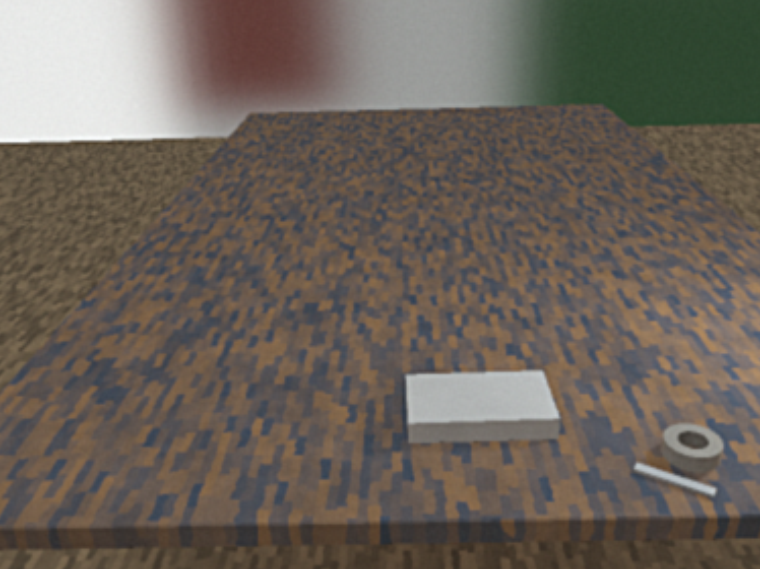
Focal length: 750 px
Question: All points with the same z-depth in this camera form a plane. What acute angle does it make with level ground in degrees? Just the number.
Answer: 66

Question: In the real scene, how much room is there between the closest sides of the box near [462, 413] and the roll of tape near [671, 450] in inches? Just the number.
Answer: 4.3

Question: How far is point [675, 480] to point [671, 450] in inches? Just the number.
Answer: 1.4

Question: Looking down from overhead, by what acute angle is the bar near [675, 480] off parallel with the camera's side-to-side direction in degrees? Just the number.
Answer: 34

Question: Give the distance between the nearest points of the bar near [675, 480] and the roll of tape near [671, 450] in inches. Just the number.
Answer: 0.7

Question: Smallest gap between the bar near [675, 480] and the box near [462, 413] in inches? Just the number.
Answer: 3.4

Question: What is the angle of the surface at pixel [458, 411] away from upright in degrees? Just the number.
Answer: 88

